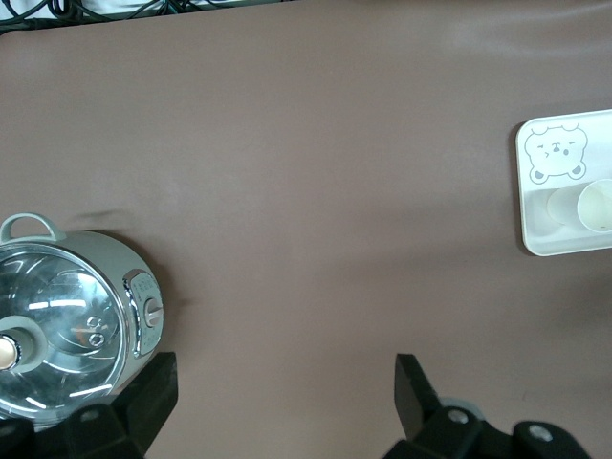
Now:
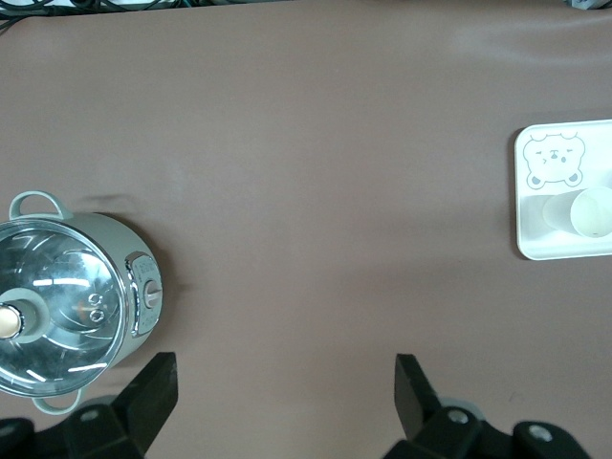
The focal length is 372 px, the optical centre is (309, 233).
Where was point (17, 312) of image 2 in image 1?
[12, 341]
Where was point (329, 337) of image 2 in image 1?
[336, 344]
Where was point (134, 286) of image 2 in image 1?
[133, 304]
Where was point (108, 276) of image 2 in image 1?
[105, 295]
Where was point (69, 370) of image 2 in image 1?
[70, 395]
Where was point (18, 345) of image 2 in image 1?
[19, 374]
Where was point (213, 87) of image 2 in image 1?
[204, 95]
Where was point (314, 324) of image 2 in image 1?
[320, 333]
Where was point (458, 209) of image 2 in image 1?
[461, 208]
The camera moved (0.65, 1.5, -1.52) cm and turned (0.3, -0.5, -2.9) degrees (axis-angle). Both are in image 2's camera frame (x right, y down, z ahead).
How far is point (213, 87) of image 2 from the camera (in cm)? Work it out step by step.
Match in image 1: (204, 95)
Lens distortion: small
Corrected for the turn = (204, 95) rotated by (-0.3, 0.5, 2.9) degrees = (215, 93)
Parallax in y = 93 - 87 = 6 px, too small to triangulate
Depth: about 60.0 cm
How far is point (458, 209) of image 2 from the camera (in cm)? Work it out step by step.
Match in image 1: (461, 208)
Lens distortion: small
Corrected for the turn = (461, 208) rotated by (-0.3, 0.5, 2.9) degrees = (466, 218)
Parallax in y = 218 - 209 = 9 px, too small to triangulate
Depth: about 61.6 cm
